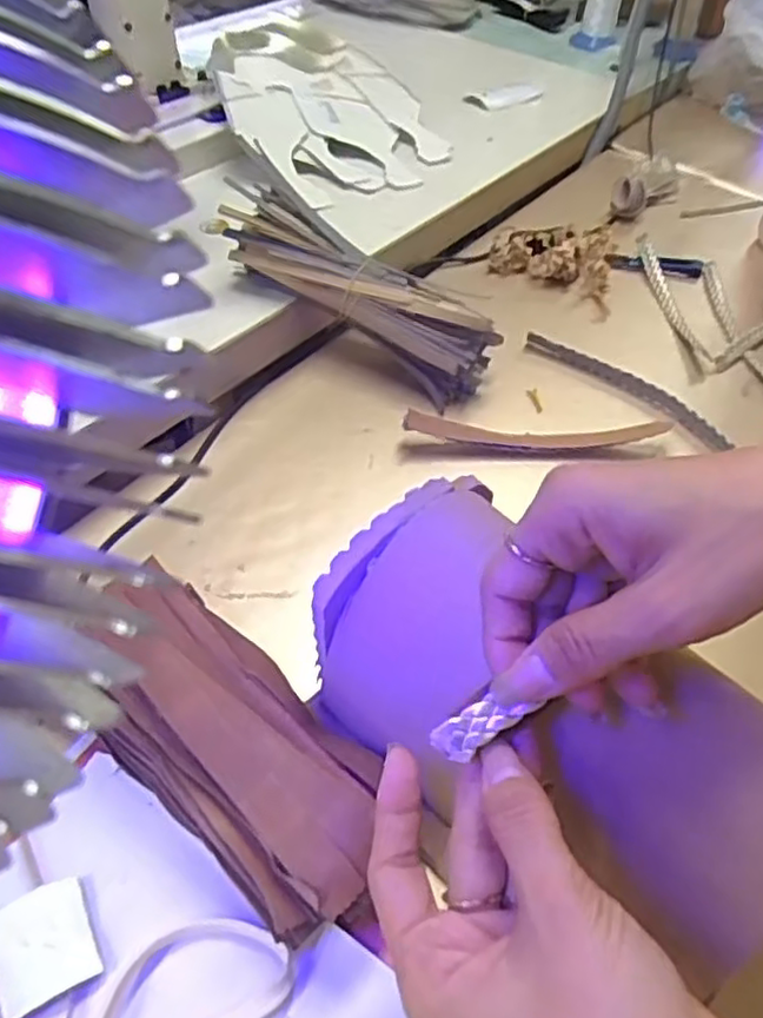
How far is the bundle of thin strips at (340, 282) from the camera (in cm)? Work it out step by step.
Endpoints: (228, 181), (487, 368)
Actual span ≈ 23.9 cm
Span in the image = √((487 - 228)² + (368 - 181)²) = 319 px
Focal length ≈ 770 px
Depth = focal length · actual span / span in the image = 770 · 23.9 / 319 = 57.7 cm
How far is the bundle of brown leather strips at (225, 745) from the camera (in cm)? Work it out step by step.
Endpoints: (106, 639), (379, 943)
Actual span ≈ 18.1 cm
Span in the image = √((379 - 106)² + (943 - 639)²) = 409 px
Depth = focal length · actual span / span in the image = 770 · 18.1 / 409 = 34.1 cm
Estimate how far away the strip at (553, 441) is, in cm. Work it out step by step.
Endpoints: (402, 421), (664, 435)
Actual span ≈ 18.2 cm
Span in the image = √((664 - 402)² + (435 - 421)²) = 262 px
Depth = focal length · actual span / span in the image = 770 · 18.2 / 262 = 53.5 cm
